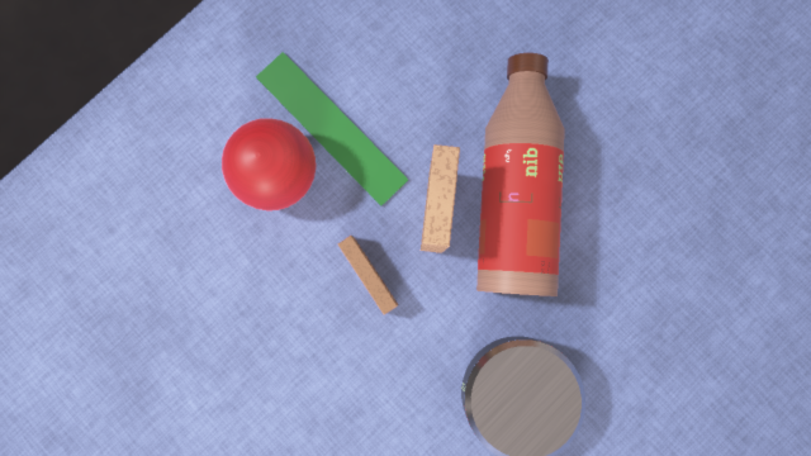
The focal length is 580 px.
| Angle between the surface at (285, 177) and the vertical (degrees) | 47 |
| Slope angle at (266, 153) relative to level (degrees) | 10 |
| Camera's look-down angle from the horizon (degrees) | 85 |
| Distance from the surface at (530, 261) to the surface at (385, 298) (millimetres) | 107 |
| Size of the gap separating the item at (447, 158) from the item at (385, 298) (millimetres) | 37 |
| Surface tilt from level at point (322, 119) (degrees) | 0 |
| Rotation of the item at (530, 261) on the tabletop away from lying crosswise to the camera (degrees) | 86 |
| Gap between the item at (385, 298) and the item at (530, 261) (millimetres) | 58 |
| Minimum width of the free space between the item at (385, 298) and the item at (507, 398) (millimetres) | 69 |
